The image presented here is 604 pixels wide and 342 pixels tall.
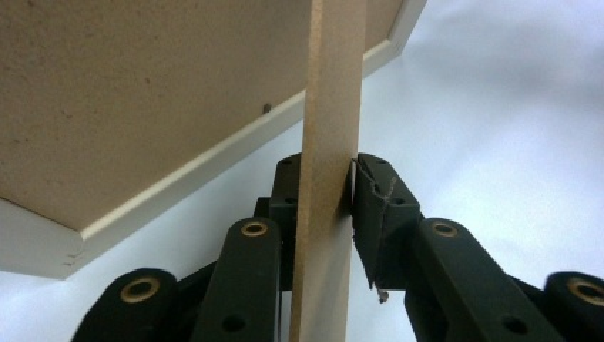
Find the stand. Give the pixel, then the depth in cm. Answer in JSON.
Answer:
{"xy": [328, 171], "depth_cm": 7.8}

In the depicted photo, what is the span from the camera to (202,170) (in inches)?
6.55

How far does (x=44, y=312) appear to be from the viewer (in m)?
0.139

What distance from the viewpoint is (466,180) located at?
181 millimetres

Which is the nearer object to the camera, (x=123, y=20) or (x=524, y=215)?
(x=123, y=20)

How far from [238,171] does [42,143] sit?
0.092 m

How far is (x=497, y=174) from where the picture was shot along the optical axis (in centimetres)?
18.4

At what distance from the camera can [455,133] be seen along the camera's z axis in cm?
19.7

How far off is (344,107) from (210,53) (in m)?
0.065

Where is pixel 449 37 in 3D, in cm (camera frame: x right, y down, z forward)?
(11.7, -10.4, 24.1)

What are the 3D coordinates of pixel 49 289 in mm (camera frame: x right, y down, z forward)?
(-118, 56, 144)

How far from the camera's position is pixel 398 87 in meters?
0.214

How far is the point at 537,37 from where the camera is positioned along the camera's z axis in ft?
0.807

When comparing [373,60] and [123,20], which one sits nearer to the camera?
[123,20]

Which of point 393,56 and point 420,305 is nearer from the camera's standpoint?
point 420,305

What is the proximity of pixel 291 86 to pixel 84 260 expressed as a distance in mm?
138

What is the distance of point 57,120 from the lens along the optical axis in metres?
0.098

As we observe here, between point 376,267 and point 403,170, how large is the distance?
0.114 metres
